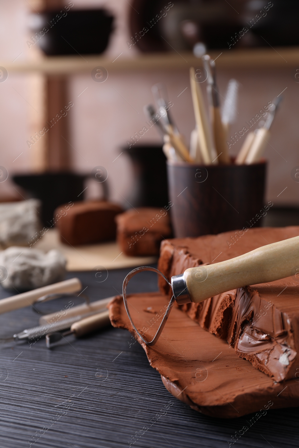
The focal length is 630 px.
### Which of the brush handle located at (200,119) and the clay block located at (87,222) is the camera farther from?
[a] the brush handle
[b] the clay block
b

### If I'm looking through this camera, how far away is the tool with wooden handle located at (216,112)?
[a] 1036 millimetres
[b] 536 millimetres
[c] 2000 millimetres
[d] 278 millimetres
b

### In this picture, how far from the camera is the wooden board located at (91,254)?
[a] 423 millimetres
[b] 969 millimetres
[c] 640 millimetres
c

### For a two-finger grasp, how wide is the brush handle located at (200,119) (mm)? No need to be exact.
10 millimetres

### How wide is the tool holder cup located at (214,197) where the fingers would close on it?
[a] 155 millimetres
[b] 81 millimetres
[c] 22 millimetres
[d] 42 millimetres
b

